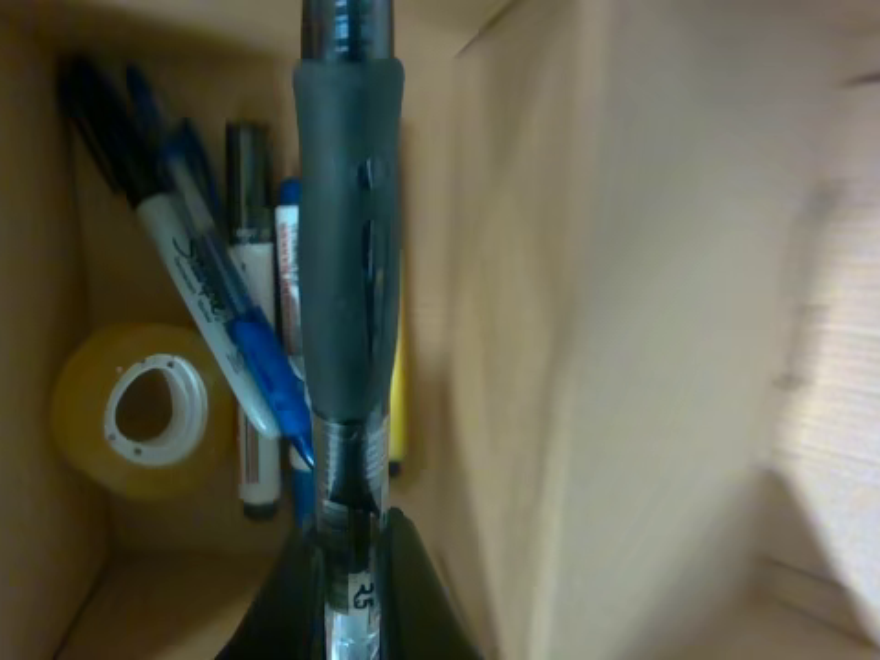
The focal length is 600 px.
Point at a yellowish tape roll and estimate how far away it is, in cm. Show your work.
Pixel: (143, 402)
Edge pixels: (52, 412), (233, 412)
Size in pixels = 233 - 52 = 181 px
True size ≈ 5.6 cm
Depth = focal length · true size / size in pixels = 600 · 5.6 / 181 = 18.6 cm
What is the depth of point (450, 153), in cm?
21.0
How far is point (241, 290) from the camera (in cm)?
19.5
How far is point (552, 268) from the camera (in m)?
0.127
